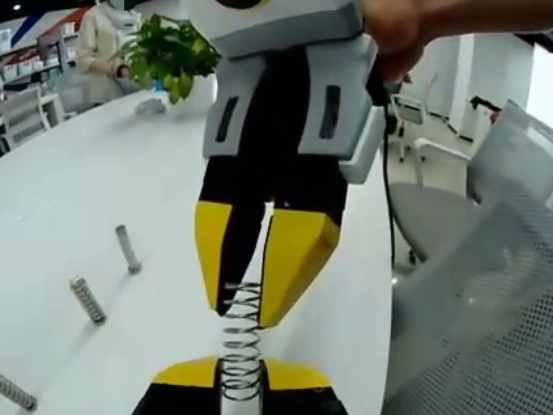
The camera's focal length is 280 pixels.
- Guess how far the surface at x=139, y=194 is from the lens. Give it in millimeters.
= 399
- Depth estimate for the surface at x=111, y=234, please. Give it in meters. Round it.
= 0.32
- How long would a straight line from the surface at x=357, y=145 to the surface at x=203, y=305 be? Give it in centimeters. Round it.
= 21
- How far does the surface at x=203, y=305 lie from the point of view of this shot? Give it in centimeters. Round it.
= 24
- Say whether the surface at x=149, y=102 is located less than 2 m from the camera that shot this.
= Yep.
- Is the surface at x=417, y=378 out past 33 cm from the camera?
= Nope.
